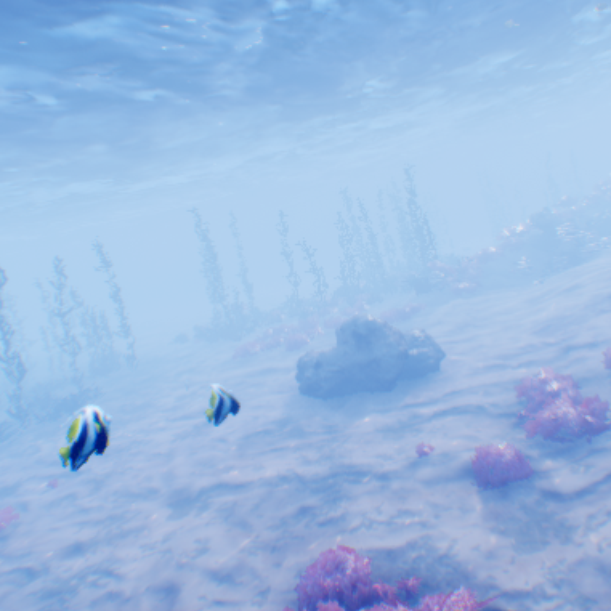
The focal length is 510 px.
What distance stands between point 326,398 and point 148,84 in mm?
14040

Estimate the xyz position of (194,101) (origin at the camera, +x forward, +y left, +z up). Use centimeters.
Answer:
(2358, 520, 973)

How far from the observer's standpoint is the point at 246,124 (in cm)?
3012

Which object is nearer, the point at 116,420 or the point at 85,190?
the point at 116,420

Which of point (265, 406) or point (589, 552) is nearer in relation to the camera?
point (589, 552)

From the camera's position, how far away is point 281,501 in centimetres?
1175

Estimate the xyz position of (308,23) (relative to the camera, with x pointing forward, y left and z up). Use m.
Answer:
(16.96, -0.12, 10.01)

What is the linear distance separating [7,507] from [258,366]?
1158cm

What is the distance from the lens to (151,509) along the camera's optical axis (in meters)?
13.0

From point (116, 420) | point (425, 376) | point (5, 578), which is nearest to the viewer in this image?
point (5, 578)

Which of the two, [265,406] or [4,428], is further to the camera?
[4,428]

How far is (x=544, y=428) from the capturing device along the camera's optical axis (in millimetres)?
11084

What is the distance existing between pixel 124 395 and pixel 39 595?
1497 cm

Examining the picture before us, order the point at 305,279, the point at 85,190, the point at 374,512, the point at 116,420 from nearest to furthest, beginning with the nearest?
1. the point at 374,512
2. the point at 116,420
3. the point at 85,190
4. the point at 305,279

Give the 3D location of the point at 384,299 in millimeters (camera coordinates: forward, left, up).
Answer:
(34507, -5380, 615)

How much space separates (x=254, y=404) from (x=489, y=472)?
988 centimetres

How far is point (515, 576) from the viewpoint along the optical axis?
7.80 meters

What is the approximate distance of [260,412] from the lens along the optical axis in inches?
702

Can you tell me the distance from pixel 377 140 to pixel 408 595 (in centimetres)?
4470

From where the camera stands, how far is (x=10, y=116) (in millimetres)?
20653

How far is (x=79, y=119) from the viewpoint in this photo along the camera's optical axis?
22.8 m

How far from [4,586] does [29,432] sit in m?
12.6

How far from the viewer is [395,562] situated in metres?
8.84
